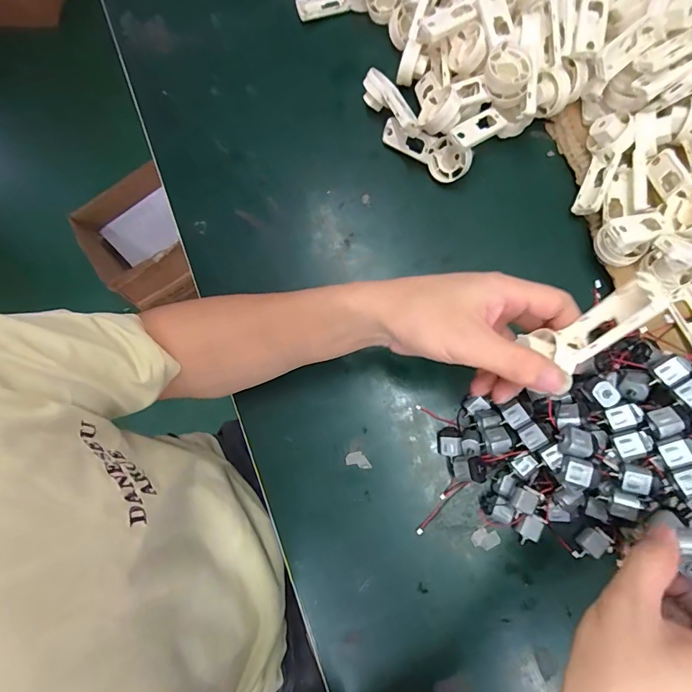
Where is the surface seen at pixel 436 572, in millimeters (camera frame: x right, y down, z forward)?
(76, 189, 351)

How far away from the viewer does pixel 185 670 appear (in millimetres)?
282

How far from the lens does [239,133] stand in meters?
0.460

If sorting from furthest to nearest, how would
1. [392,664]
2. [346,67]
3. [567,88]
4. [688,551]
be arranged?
[346,67] > [567,88] > [392,664] > [688,551]

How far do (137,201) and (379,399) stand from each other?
3.204ft

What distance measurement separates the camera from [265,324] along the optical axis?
31.5 centimetres

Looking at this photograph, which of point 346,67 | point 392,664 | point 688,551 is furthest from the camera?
point 346,67

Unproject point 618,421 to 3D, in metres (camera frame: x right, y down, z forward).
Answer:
(0.195, 0.054, 0.301)

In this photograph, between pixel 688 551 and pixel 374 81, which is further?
pixel 374 81

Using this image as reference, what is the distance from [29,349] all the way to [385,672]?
1.167 ft

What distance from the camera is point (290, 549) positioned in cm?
36.4

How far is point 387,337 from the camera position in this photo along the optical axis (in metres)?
0.286

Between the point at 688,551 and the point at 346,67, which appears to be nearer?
the point at 688,551

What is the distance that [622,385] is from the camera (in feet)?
1.061

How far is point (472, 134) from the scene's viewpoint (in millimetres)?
387

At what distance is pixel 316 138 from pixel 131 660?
1.495 ft

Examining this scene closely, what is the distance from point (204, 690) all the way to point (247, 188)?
0.442 meters

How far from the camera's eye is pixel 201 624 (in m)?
0.317

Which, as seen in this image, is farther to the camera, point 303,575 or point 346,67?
point 346,67

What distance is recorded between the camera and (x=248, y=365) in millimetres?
328

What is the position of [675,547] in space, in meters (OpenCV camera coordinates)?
(0.188, 0.115, 0.240)

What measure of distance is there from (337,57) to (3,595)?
1.736ft

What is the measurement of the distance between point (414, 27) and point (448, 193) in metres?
0.165
